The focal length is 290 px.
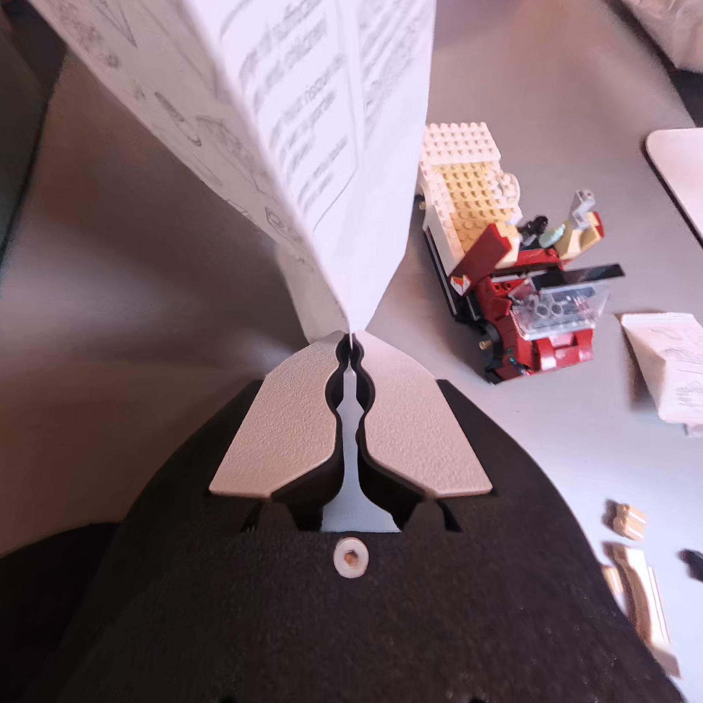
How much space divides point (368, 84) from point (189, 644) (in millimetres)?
105

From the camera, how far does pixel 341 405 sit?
0.540ft

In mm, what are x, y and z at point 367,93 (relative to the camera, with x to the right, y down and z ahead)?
(4, -58, 66)

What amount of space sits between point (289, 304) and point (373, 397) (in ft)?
0.35

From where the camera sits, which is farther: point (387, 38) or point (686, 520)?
point (686, 520)

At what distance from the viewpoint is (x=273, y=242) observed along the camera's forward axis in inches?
7.45

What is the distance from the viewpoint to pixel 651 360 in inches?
7.59

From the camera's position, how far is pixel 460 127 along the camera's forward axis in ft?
0.70

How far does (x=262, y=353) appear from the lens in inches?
6.59

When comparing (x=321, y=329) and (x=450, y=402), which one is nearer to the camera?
(x=450, y=402)

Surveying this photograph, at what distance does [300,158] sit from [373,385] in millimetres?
63

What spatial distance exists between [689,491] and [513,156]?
0.26 metres

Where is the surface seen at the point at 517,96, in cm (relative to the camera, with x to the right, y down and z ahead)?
(15.2, -23.4, 27.0)

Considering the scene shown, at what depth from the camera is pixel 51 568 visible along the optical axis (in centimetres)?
11.3

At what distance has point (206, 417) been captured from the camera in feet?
0.50

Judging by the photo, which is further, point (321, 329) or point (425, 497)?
point (321, 329)

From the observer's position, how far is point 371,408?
0.09m

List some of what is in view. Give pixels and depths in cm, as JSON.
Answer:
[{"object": "paper bag", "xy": [304, 152], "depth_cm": 5.8}]
